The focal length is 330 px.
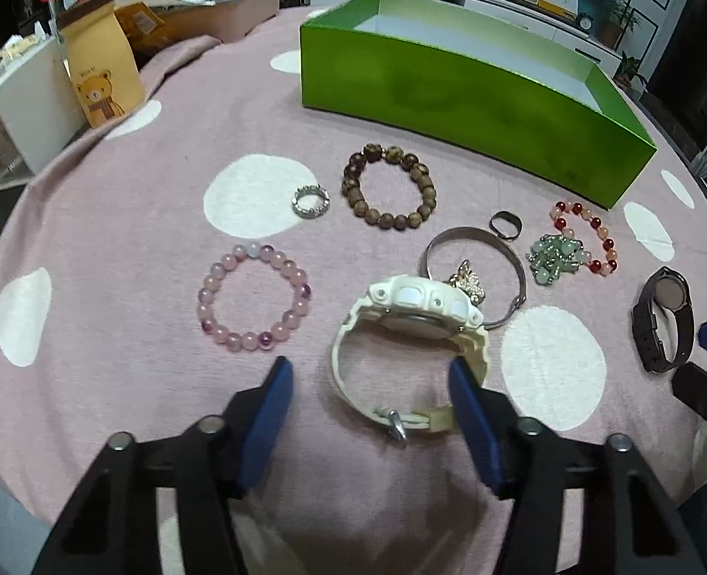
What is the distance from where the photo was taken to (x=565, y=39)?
4.046ft

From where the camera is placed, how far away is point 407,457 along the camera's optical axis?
0.12 metres

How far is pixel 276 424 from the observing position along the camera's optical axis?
10.0 centimetres

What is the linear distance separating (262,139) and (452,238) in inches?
5.86

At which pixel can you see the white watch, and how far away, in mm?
(413, 329), 134 mm

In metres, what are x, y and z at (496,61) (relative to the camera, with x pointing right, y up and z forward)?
(0.169, 0.270, 0.296)

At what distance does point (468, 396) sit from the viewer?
3.68 inches

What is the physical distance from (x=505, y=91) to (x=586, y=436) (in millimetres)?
212

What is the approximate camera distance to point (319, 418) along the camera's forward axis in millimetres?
130

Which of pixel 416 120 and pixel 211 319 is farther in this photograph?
pixel 416 120

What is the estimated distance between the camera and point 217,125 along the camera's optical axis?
221 millimetres

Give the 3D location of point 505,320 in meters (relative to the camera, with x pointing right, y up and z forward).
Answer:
(0.076, -0.017, 0.152)

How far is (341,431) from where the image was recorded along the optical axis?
0.13 metres

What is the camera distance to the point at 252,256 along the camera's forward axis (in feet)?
0.54

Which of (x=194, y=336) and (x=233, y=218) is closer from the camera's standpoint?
(x=194, y=336)

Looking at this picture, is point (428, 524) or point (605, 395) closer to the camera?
point (428, 524)

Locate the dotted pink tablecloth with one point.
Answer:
(103, 239)

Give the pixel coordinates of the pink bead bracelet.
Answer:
(255, 305)

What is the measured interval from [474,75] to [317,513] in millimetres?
253

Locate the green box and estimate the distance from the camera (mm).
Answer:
(476, 100), 184 mm

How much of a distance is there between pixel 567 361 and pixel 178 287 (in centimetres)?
21.0
